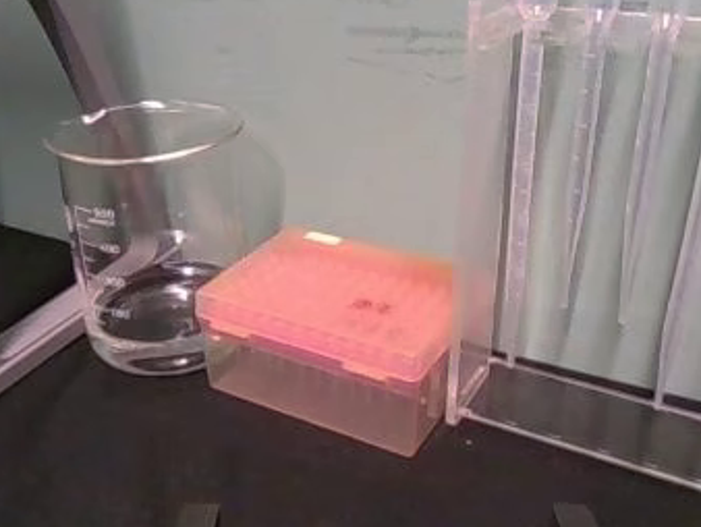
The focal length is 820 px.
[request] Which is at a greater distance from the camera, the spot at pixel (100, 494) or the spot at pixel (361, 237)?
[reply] spot at pixel (361, 237)
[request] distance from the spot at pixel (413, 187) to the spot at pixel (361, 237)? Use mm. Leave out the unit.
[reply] 44
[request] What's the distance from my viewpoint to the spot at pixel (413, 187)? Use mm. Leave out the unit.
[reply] 406
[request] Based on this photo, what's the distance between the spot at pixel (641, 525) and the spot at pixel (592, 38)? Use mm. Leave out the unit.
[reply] 187
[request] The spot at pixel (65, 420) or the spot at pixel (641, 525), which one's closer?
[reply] spot at pixel (641, 525)
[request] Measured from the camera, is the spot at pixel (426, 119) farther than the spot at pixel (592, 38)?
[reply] Yes.
